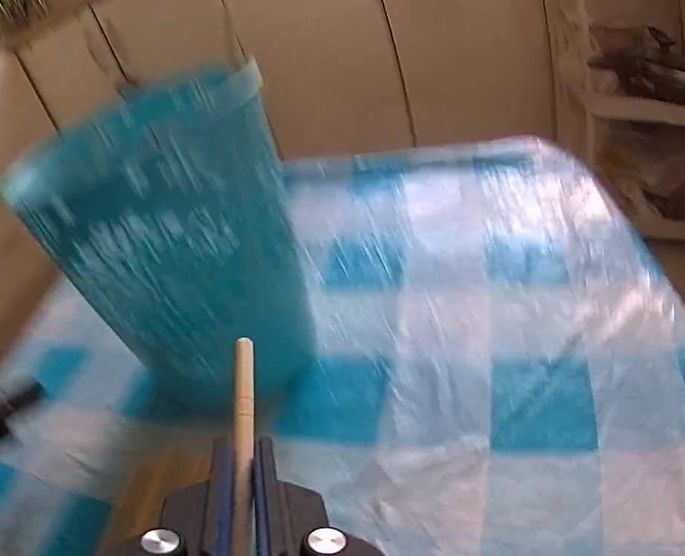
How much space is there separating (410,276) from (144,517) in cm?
21.4

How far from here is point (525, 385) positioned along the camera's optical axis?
0.708 ft

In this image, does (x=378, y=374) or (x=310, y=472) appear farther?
(x=378, y=374)

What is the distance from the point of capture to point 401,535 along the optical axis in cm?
17.0

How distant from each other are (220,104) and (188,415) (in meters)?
0.17

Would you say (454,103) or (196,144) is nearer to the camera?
(196,144)

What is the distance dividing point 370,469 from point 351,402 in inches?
1.61

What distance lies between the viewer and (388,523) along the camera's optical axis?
0.575ft

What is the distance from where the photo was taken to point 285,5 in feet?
3.08

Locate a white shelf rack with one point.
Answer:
(645, 89)

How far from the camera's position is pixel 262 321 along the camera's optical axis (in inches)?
8.46

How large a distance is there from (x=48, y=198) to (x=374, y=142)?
108.7 cm

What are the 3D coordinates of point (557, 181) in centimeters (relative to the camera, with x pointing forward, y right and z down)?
(34.2, 18.0, -8.2)

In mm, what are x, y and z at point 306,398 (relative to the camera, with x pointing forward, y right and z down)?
(238, -18, 64)

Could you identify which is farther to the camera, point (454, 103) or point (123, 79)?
point (123, 79)

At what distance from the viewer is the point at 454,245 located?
1.021 ft

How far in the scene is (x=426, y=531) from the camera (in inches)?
6.65

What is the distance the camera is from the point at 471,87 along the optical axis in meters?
0.99
